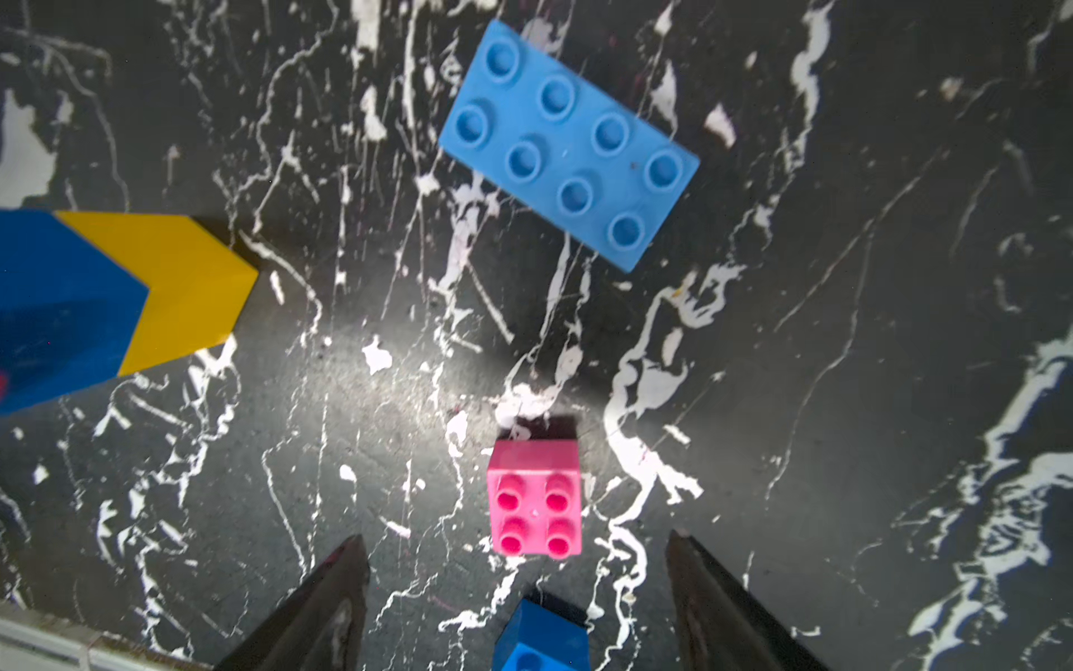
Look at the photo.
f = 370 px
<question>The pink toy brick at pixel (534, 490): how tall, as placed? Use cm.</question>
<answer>It's 2.4 centimeters tall.</answer>
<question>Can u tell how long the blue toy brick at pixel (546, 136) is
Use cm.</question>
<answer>Around 6.3 centimeters, longest side.</answer>
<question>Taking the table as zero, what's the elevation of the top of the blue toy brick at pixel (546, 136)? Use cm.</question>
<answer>Its top is 2.4 centimeters up.</answer>
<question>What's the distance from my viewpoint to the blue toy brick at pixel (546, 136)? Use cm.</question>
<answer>Roughly 10.0 centimeters.</answer>
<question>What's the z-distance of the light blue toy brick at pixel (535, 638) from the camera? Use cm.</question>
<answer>That's 14.9 centimeters.</answer>
